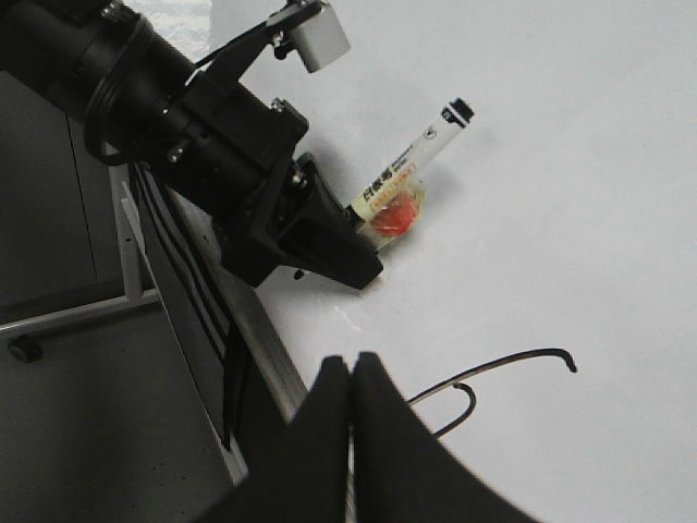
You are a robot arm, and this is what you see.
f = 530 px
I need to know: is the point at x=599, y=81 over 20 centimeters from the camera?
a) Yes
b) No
a
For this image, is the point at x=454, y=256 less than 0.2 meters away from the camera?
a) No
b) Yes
a
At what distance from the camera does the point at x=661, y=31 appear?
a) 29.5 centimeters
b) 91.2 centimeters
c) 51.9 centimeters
a
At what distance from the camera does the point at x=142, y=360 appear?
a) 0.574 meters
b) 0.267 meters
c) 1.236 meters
c
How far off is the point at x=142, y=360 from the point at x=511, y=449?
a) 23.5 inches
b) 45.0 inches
b
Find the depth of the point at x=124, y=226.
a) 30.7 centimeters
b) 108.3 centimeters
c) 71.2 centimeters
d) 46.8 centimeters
b
